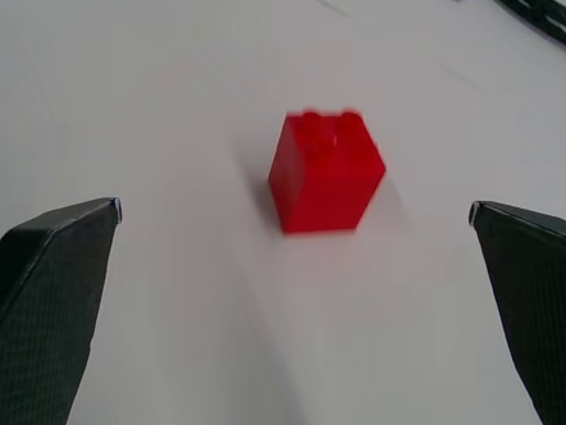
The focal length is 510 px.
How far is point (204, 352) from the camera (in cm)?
15.6
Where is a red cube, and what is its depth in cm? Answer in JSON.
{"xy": [327, 173], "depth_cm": 17.6}
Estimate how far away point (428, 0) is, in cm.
38.2
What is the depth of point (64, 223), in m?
0.076
